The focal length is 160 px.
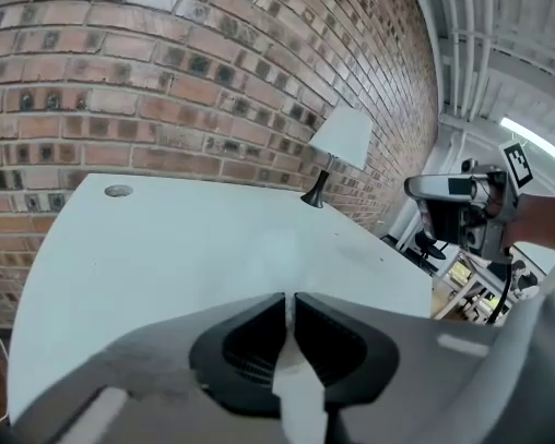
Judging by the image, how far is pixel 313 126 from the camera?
1.813 feet

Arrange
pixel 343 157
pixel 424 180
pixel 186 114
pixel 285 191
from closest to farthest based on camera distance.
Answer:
pixel 424 180 → pixel 186 114 → pixel 343 157 → pixel 285 191

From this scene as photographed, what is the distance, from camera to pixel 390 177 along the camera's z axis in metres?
1.35

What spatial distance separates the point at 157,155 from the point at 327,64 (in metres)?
0.61

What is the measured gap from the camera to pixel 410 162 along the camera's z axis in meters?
1.56

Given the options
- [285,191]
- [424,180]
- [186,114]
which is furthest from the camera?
[285,191]

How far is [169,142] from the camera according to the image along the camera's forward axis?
34.0cm

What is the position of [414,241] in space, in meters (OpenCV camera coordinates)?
(2.476, 0.395, 2.465)

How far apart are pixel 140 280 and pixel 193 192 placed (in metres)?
0.26

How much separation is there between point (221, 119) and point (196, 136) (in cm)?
8.0

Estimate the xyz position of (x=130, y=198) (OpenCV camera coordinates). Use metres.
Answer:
(-0.282, -0.041, 0.257)

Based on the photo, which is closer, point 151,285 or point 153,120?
point 151,285

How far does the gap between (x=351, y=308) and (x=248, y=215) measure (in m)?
0.32

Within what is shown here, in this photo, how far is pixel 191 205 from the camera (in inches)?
12.61

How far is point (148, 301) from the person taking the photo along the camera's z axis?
0.458 ft

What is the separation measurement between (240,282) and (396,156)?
5.243 feet

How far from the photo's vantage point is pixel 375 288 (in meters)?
0.29

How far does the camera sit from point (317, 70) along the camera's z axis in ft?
1.37

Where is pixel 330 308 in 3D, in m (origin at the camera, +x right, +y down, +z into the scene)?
(0.029, 0.049, 0.085)

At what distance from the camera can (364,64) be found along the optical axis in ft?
1.58

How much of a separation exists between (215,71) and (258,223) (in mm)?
382

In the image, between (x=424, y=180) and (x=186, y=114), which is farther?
(x=186, y=114)

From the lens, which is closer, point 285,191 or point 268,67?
point 268,67
